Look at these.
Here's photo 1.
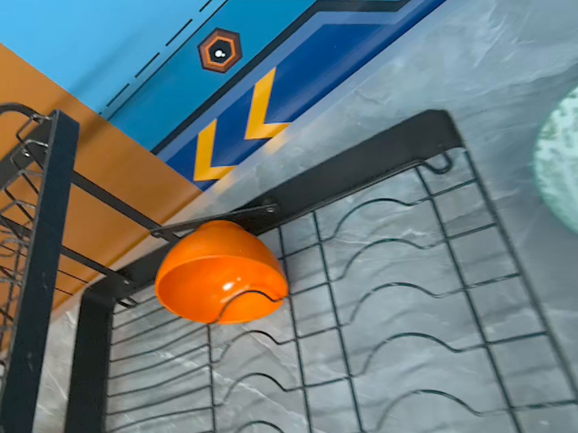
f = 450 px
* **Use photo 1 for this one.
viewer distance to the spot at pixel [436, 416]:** 33 centimetres
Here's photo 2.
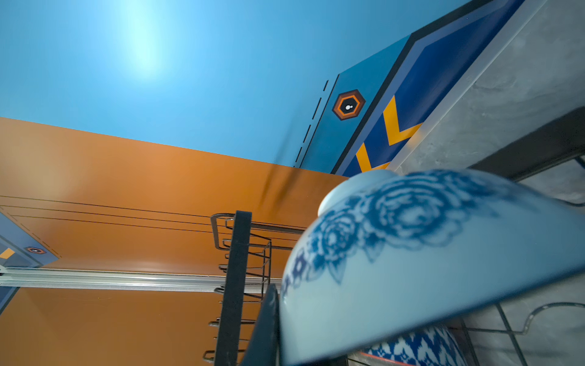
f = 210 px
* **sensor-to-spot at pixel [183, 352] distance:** 66 centimetres
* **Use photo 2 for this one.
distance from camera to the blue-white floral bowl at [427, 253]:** 5 centimetres
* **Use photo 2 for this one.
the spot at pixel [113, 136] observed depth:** 33 centimetres
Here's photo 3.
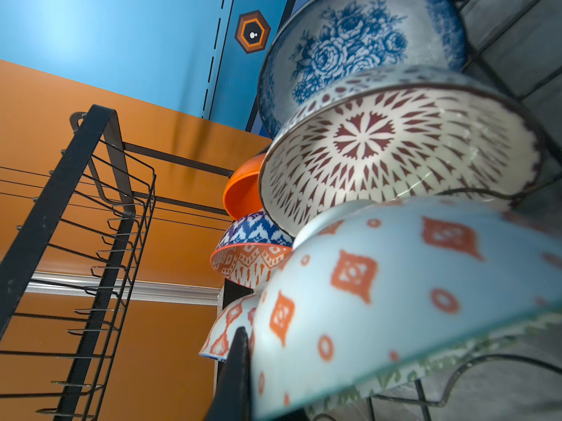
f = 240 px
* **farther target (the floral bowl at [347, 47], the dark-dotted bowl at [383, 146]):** the floral bowl
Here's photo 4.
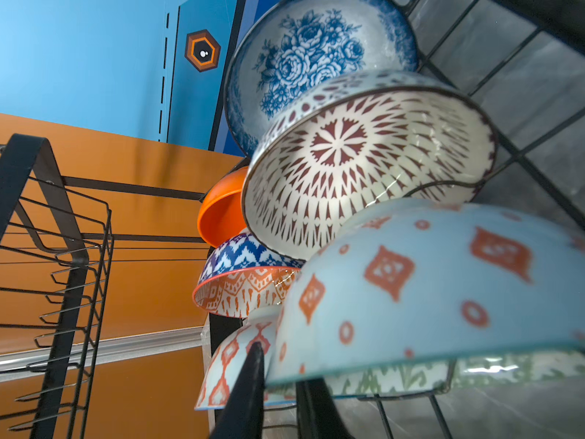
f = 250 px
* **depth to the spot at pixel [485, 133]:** 10 centimetres
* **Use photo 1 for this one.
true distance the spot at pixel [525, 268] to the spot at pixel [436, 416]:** 11 centimetres
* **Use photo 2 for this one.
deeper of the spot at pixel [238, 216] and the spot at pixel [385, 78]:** the spot at pixel [385, 78]
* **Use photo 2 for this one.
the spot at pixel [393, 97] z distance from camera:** 30 centimetres
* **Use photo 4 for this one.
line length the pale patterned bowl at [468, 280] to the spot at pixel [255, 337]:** 13 centimetres
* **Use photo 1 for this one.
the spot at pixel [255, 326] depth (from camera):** 43 centimetres
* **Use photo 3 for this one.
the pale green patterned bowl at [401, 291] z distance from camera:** 5 centimetres
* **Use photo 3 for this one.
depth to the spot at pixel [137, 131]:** 38 centimetres
